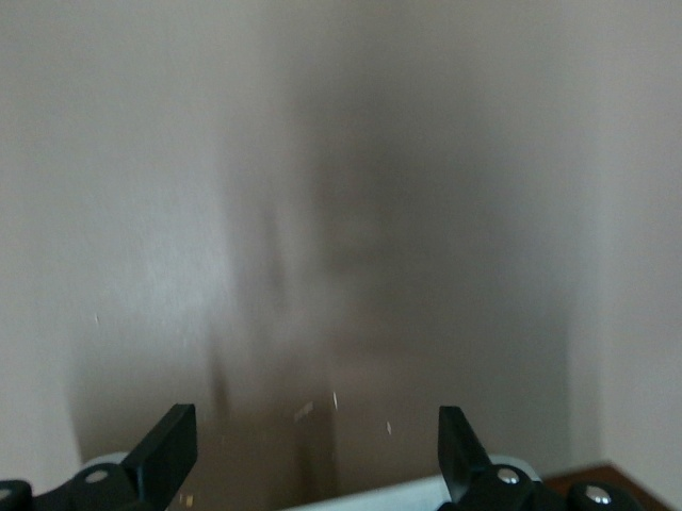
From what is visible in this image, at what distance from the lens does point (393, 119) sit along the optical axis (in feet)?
0.926

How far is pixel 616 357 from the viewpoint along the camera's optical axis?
0.334m

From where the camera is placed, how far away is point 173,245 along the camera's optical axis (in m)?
0.269

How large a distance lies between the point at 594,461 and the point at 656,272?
16.5cm

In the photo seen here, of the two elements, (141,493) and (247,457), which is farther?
(247,457)

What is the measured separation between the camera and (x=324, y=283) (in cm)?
28.9

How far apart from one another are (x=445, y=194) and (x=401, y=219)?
0.038 m

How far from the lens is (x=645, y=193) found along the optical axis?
32.0 cm

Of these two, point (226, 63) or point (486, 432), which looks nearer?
point (226, 63)

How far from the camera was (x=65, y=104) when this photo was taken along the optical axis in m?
0.248

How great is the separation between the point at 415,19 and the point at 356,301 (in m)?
0.196

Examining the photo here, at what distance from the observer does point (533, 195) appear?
1.002 feet

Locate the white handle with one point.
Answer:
(405, 495)

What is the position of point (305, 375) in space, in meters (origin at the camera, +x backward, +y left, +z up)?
(-0.294, 0.028, -0.082)

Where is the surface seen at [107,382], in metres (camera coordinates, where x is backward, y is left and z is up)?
(-0.272, 0.158, -0.082)

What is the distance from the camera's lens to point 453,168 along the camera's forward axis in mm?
293

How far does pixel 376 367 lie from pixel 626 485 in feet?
0.523
